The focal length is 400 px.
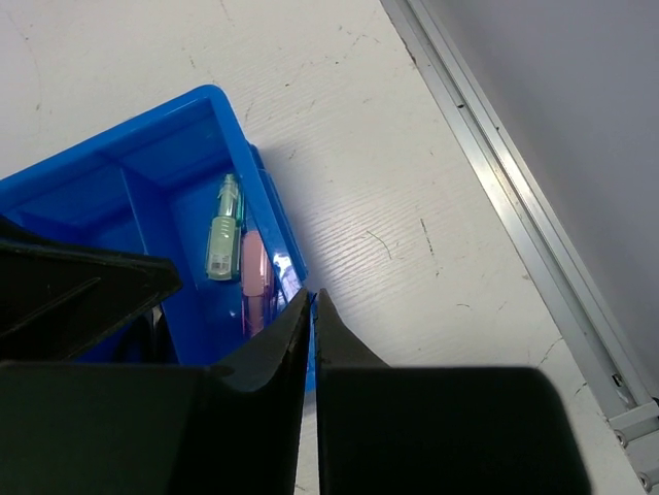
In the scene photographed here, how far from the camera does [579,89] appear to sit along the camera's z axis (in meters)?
0.25

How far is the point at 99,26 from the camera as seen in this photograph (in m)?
0.38

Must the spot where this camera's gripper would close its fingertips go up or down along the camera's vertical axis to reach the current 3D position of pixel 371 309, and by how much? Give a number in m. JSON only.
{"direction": "down", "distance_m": 0.025}

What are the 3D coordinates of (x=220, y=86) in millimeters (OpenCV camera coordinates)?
(-95, -146, 350)

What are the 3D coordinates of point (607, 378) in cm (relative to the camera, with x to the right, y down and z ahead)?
(19.6, 8.8, 28.2)

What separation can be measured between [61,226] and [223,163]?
13.7 centimetres

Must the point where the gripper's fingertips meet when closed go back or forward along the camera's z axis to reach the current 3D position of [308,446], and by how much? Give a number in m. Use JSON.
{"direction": "back", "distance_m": 0.093}

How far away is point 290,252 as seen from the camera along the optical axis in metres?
0.24

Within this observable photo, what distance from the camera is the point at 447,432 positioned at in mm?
30

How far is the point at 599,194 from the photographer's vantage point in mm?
270

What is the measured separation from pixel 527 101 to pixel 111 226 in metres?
0.34

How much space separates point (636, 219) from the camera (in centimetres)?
25.1

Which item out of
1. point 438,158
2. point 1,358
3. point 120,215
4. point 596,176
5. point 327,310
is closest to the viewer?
point 327,310

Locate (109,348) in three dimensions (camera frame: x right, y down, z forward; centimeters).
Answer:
(-17.1, 7.3, 31.0)

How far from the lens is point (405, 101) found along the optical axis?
32.3cm

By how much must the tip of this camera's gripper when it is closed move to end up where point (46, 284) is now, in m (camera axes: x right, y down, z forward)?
(-0.114, -0.004, 0.020)

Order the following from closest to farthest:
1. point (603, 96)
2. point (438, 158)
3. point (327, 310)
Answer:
point (327, 310) → point (603, 96) → point (438, 158)

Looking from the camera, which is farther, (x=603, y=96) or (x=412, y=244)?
(x=412, y=244)

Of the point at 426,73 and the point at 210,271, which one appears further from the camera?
the point at 426,73

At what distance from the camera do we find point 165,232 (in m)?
0.30

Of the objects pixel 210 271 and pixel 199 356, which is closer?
pixel 199 356

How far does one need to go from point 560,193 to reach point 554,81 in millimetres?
81

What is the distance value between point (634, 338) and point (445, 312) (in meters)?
0.14

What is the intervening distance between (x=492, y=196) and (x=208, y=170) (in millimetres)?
227

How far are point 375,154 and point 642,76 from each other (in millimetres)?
169

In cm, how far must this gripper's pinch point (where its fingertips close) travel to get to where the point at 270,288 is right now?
15.1

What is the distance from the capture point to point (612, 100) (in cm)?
23.1
